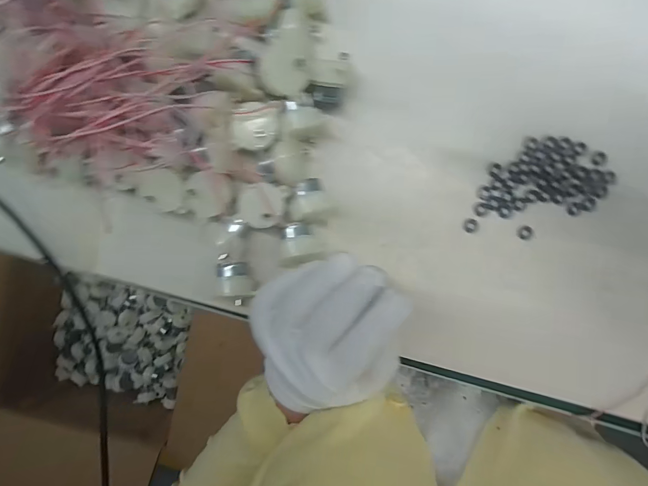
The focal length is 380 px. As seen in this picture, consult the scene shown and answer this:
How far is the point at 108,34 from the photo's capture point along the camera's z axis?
23.8 centimetres

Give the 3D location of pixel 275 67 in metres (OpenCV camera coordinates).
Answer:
(-0.032, -0.116, 0.248)

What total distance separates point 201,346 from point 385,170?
0.40 m

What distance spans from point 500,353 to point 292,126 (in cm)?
22.7

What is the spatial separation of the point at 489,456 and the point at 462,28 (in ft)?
1.00

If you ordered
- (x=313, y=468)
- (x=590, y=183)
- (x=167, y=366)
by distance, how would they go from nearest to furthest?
1. (x=313, y=468)
2. (x=590, y=183)
3. (x=167, y=366)

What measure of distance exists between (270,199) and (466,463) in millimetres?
213

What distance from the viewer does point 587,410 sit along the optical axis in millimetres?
289

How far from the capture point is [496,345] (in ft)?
0.93

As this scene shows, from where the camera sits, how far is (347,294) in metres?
0.23

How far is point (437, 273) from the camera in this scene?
289 millimetres

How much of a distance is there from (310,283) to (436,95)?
0.18 m

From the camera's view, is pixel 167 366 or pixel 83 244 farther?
pixel 167 366

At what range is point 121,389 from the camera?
665 mm

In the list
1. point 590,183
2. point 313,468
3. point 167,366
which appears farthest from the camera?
point 167,366

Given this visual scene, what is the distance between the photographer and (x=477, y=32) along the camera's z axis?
0.29 meters

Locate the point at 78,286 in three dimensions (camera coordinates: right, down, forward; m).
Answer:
(-0.424, 0.076, 0.647)

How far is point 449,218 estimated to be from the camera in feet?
0.94

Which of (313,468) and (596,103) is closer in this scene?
(313,468)

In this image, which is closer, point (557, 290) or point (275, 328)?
point (275, 328)

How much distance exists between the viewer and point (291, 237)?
270 millimetres

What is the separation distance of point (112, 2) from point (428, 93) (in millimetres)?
242

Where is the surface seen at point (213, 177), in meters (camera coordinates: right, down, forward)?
(-0.076, -0.046, 0.260)
